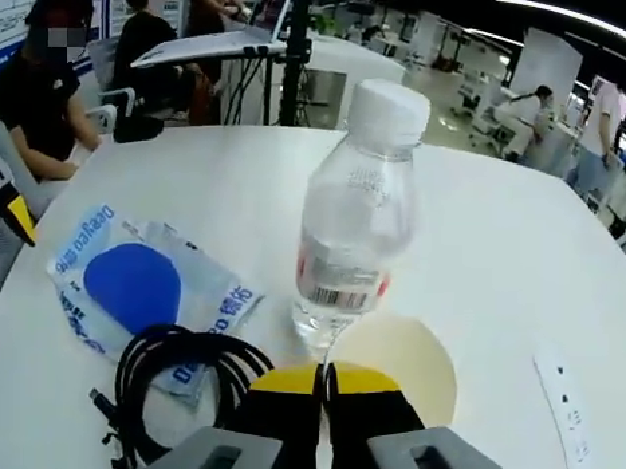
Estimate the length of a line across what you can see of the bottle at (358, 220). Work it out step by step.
Actual size ≈ 5.1 cm
Edge pixels: (304, 213), (413, 227)
Size in the image = √((413 − 304)² + (227 − 213)²) = 110 px
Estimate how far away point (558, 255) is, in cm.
34.4
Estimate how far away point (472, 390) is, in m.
0.185
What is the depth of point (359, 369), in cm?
10.1
